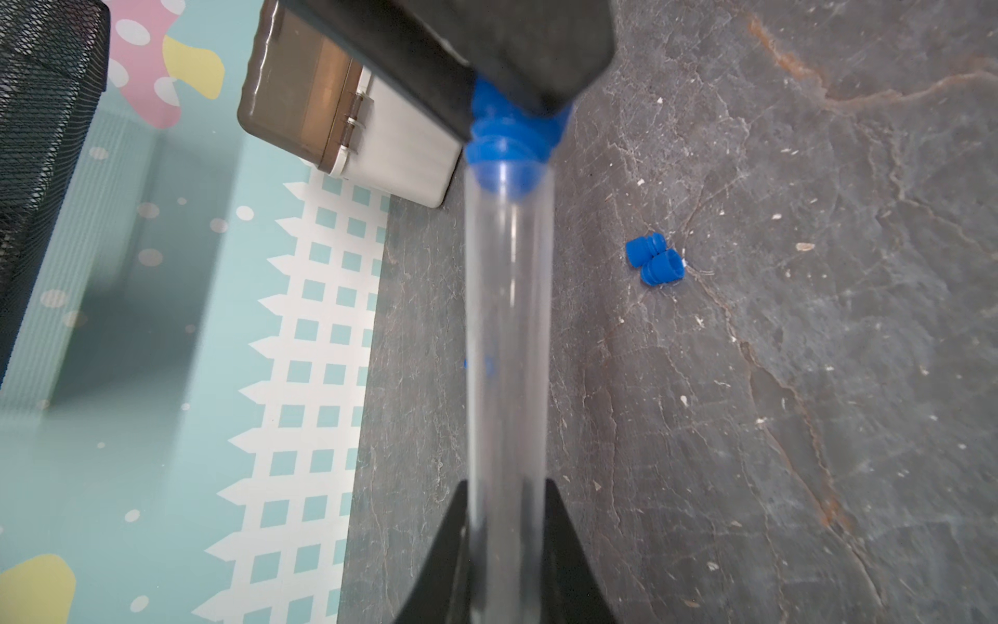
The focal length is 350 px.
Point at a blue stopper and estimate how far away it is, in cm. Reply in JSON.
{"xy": [663, 269], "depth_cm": 19.8}
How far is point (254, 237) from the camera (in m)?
0.52
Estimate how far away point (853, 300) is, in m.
0.14
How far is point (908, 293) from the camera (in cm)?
13.3
